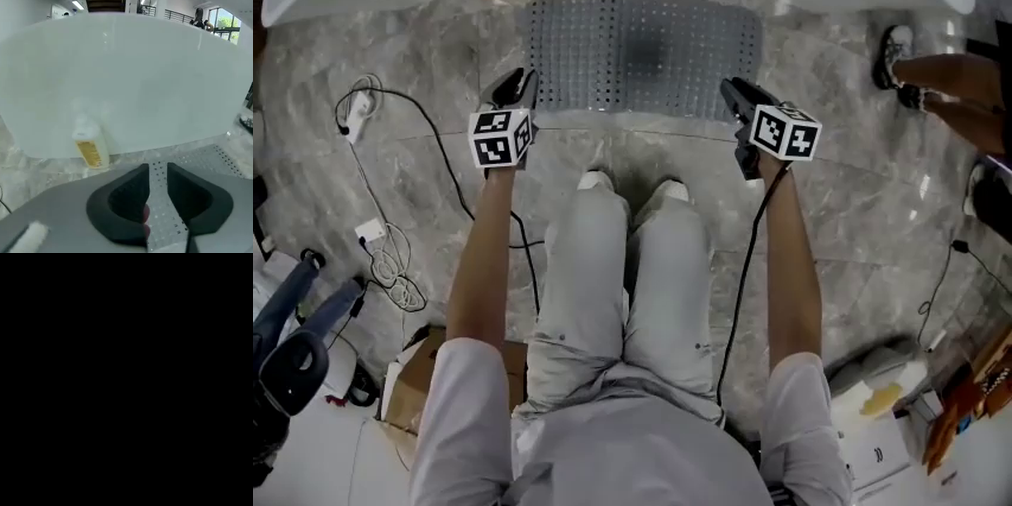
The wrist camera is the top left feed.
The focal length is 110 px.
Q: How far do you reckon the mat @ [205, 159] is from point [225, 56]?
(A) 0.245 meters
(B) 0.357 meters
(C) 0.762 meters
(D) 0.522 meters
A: (D) 0.522 meters
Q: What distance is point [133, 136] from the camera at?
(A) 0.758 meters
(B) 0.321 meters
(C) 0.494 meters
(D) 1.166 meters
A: (C) 0.494 meters
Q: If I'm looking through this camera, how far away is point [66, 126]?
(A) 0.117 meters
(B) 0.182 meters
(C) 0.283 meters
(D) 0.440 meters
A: (D) 0.440 meters
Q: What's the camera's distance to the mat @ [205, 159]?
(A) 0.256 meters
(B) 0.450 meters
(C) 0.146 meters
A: (B) 0.450 meters
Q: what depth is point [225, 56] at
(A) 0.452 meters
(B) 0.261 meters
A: (B) 0.261 meters
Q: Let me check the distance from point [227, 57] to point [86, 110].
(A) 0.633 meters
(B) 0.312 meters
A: (A) 0.633 meters
